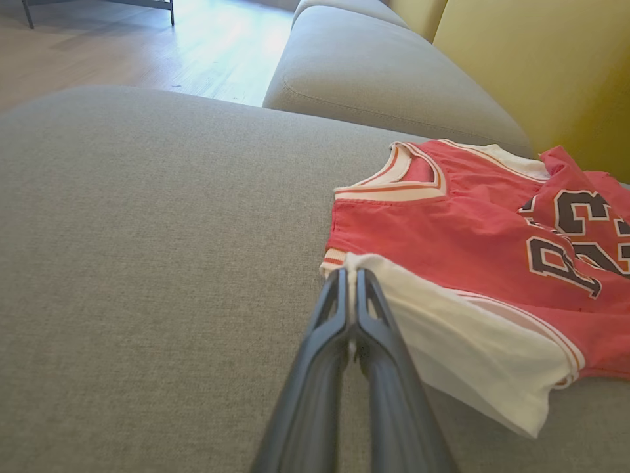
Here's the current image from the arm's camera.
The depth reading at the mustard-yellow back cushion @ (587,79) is 58 cm.
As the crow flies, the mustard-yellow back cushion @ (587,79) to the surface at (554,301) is 65 cm.
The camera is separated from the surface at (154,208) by 23 cm.
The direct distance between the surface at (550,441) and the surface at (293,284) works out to 17 cm.
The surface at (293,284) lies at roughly 20 cm from the camera.
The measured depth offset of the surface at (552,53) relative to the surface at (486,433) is 54 cm.
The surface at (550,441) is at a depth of 15 cm.
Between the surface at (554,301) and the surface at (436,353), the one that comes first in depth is the surface at (436,353).
